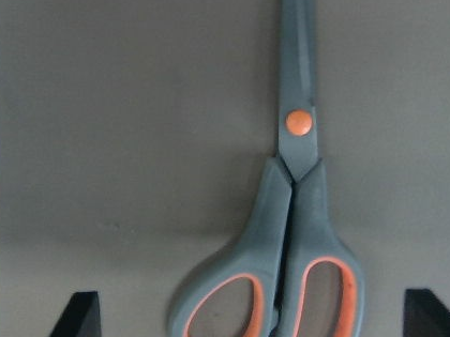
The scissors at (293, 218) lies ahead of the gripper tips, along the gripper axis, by 41 mm.
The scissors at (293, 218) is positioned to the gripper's right.
